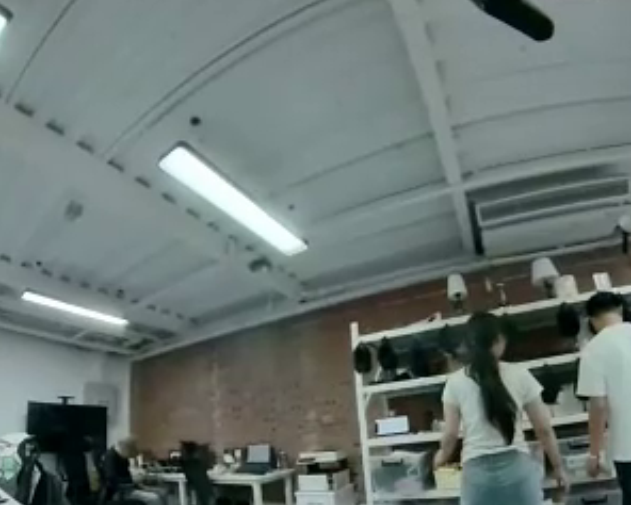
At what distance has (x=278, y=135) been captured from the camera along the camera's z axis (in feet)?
7.77

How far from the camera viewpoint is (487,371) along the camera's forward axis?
1.31m

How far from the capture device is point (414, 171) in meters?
2.64

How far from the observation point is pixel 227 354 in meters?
4.53

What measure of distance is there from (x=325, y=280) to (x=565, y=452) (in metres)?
3.27

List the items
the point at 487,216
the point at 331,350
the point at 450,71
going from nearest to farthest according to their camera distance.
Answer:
the point at 450,71
the point at 487,216
the point at 331,350

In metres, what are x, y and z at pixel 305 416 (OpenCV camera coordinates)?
(-0.177, 1.877, 3.495)

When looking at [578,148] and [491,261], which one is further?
[491,261]

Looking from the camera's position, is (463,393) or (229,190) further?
(229,190)

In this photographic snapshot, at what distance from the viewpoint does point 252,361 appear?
4.24m

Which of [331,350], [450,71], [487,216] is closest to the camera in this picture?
[450,71]

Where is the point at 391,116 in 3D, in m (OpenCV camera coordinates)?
(0.470, -0.939, 2.205)

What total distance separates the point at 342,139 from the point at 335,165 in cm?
25.0

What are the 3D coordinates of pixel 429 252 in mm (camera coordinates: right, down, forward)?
(1280, -39, 3616)

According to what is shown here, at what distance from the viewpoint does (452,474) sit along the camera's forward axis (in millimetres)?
1829

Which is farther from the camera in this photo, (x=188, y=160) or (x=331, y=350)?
(x=331, y=350)

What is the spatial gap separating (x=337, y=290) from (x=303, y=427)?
1.70 meters

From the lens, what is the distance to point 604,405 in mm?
1023

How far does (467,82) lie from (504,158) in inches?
32.50

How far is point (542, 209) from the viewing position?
245.7 cm

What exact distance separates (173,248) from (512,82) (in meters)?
3.33

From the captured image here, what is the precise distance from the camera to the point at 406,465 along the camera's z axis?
2020 mm

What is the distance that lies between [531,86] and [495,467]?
2.34 metres
